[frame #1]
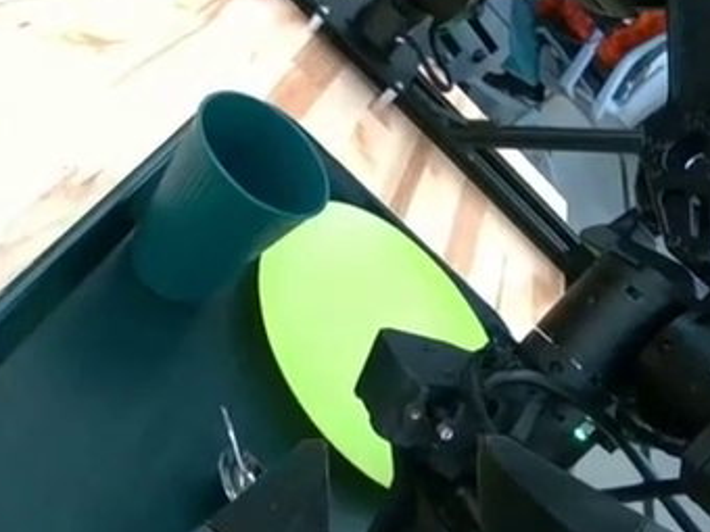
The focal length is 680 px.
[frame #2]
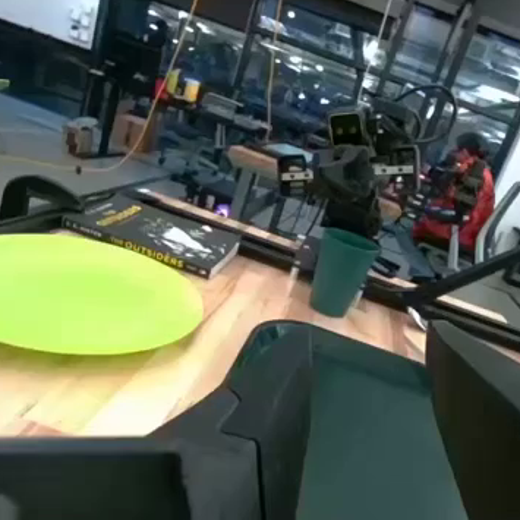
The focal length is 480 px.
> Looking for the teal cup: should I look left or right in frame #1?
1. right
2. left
2
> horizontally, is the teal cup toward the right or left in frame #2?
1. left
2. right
2
